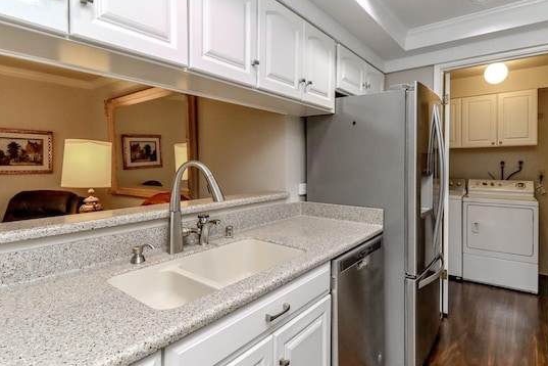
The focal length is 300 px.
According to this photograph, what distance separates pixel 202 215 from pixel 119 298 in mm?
665

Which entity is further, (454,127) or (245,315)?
(454,127)

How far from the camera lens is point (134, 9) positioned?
3.27 feet

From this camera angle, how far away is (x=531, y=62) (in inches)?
122

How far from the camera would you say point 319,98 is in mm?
1840

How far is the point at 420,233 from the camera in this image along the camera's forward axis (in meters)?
1.78

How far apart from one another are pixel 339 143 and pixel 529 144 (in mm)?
2734

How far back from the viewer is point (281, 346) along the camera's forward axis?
1098mm

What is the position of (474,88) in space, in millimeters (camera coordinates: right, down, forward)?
(2504, -1181, 3594)

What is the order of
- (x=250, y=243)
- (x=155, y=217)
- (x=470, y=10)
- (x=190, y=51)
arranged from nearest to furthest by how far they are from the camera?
(x=190, y=51) → (x=155, y=217) → (x=250, y=243) → (x=470, y=10)

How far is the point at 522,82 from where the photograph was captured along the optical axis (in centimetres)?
328

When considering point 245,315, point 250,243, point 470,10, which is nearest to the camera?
point 245,315

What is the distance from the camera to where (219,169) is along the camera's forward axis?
2.59 m

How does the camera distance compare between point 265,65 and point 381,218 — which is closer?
point 265,65

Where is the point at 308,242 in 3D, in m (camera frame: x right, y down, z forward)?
(0.18, 0.30, 1.51)

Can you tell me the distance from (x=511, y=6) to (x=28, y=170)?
473cm

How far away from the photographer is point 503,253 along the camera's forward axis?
3.02 metres

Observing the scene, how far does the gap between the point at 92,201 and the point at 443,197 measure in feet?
8.92

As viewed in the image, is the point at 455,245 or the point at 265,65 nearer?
the point at 265,65

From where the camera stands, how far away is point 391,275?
1.82 m

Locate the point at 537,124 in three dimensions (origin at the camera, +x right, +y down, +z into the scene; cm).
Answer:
(303, -67, 327)

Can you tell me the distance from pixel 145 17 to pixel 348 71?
1.50 meters

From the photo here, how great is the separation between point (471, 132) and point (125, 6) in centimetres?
391
